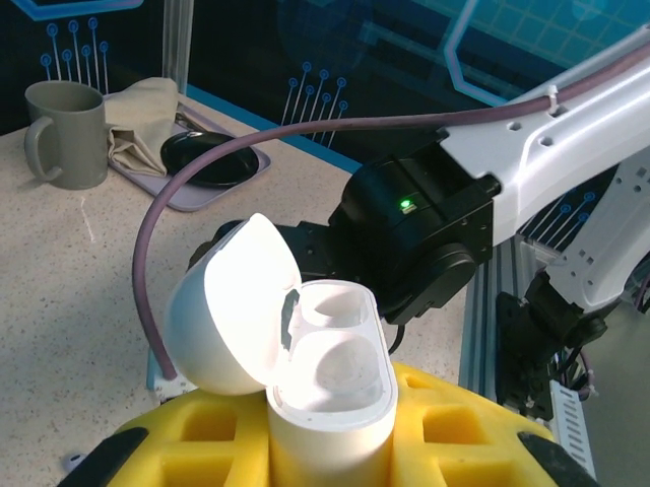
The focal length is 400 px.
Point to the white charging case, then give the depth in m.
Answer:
(330, 400), 0.064 m

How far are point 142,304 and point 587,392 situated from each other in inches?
22.73

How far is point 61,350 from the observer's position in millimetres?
369

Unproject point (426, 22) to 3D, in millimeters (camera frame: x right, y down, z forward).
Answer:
(166, -363, 646)

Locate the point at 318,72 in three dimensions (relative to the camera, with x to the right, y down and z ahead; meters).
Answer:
(-0.013, -0.325, 0.751)

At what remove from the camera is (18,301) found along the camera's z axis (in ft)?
1.280

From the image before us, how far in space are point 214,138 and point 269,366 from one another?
657mm

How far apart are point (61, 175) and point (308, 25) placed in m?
0.481

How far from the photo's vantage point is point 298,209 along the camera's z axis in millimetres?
636

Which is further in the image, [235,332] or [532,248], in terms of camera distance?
[532,248]

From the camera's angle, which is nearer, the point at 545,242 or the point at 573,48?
the point at 573,48

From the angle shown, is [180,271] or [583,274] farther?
[180,271]

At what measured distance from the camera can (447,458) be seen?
0.055 metres

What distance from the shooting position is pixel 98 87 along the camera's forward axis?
68.3cm

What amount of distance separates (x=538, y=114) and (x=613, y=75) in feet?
0.141

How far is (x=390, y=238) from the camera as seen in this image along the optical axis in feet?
0.667

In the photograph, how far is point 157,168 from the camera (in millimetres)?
578

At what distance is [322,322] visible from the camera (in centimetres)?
8.5
